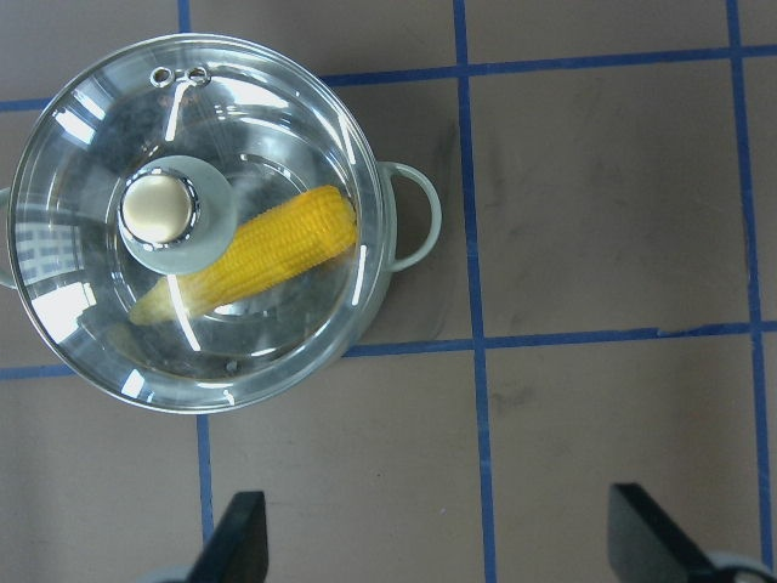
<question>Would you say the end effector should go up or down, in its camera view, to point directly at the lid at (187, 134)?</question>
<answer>Up.</answer>
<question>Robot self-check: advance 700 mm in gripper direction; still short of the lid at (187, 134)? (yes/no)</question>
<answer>no</answer>
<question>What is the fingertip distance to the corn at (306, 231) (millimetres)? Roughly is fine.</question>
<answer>About 265 mm from the corn at (306, 231).</answer>
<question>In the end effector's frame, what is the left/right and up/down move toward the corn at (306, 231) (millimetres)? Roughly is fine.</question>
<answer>You'd move 72 mm left and 79 mm up.</answer>
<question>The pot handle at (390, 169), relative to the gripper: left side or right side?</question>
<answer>I'm going with left.</answer>
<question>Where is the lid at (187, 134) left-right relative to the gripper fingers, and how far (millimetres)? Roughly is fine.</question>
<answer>164 mm left, approximately.</answer>
